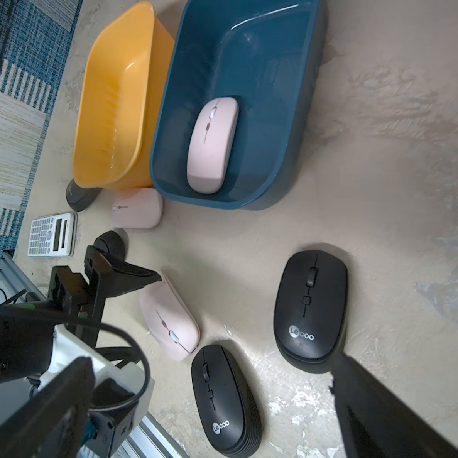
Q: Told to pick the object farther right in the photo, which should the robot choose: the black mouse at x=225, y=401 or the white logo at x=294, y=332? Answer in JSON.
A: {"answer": "the white logo"}
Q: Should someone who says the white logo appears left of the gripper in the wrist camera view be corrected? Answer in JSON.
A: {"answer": "yes"}
